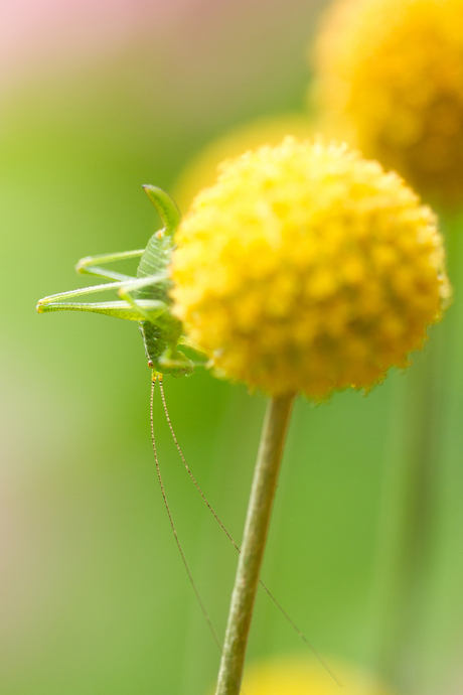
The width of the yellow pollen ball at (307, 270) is 0.025 meters.
